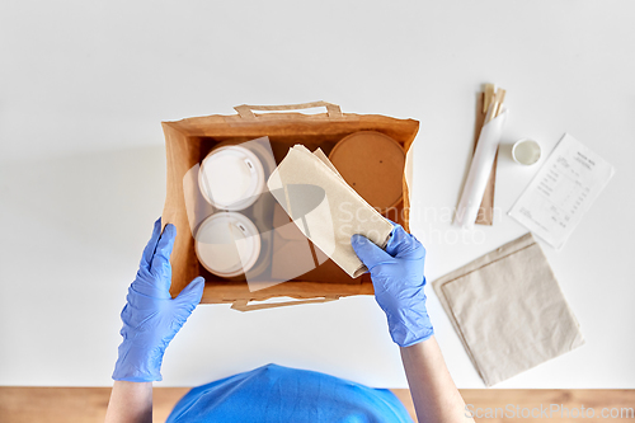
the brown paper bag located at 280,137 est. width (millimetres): 286
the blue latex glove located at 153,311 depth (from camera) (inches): 21.8
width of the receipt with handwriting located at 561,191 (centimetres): 8.8
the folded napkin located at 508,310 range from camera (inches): 26.6
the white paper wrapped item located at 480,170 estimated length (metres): 0.177
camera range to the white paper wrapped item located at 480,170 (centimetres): 64.8
